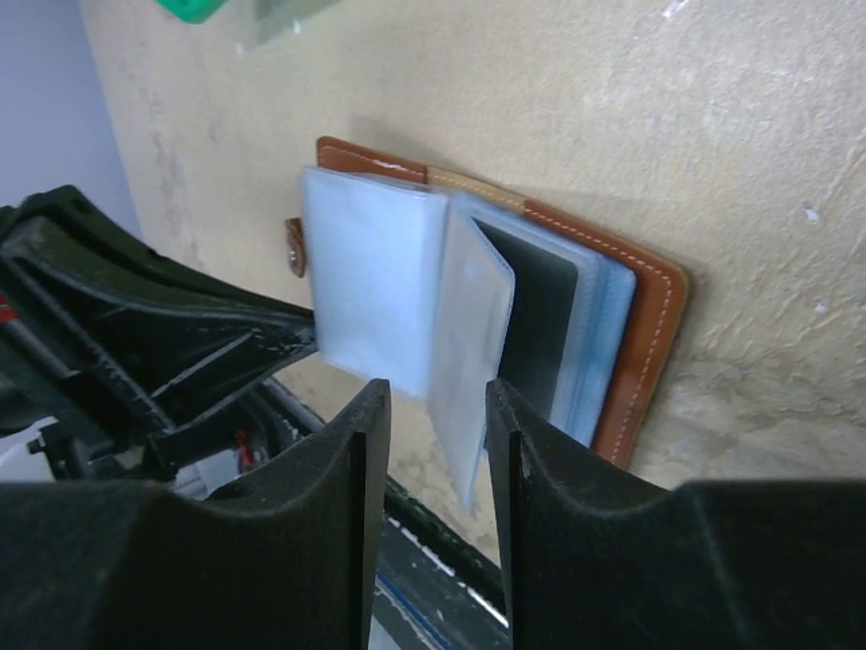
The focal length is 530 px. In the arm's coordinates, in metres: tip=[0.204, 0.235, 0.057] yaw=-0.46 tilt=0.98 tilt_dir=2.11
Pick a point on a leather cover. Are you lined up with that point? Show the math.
Leather cover: pixel (663, 283)
Where the gripper would land, going straight down: (514, 357)
Error right in the picture ≈ 0.040 m
Error up in the picture ≈ 0.032 m
Picture right, in the arm's axes = (cos(yaw), sin(yaw)) = (cos(-0.46), sin(-0.46)) = (0.896, -0.444)
Picture up, in the arm's axes = (-sin(yaw), cos(yaw)) = (0.444, 0.896)
Move = error right * picture right + error up * picture up = 0.040 * (0.896, -0.444) + 0.032 * (0.444, 0.896) = (0.050, 0.011) m
New position = tip + move = (0.204, 0.235) + (0.050, 0.011) = (0.254, 0.246) m
Length of the move = sqrt(0.050^2 + 0.011^2) = 0.051 m
Lined up (within 0.02 m)? 0.051 >= 0.02, so no
